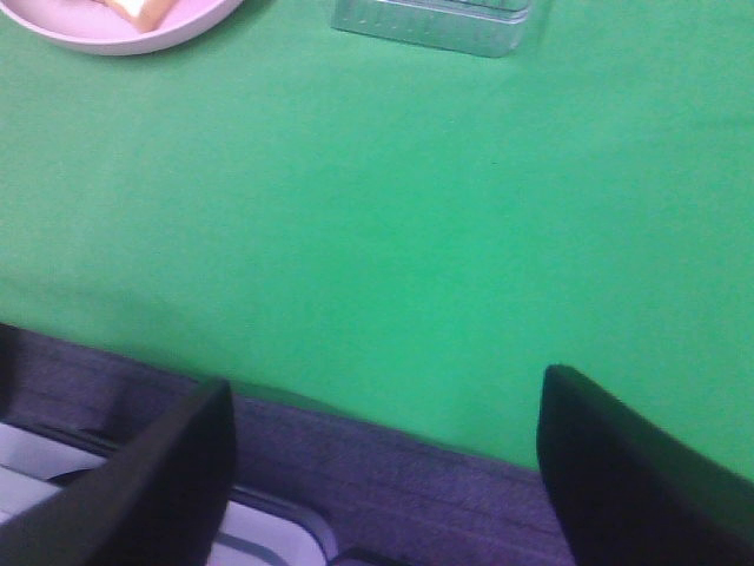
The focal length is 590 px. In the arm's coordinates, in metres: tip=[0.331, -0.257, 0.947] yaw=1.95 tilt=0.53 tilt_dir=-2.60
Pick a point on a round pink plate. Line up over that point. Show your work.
Round pink plate: at (77, 24)
Where the gripper would land: (402, 379)
Gap right in the picture ≈ -0.212 m
Gap up in the picture ≈ 0.225 m
Picture right, in the arm's axes = (cos(yaw), sin(yaw)) = (cos(1.95), sin(1.95)) = (-0.370, 0.929)
Picture up, in the arm's axes = (-sin(yaw), cos(yaw)) = (-0.929, -0.370)
Move = gap right × picture right + gap up × picture up = -0.212 × (-0.370, 0.929) + 0.225 × (-0.929, -0.370) = (-0.131, -0.280) m
New position = tip + move = (0.331, -0.257) + (-0.131, -0.280) = (0.200, -0.537) m
Distance to move = √((-0.131)² + (-0.280)²) = 0.309 m
Lined up before moving (within 0.02 m)? 0.309 ≥ 0.02, so no
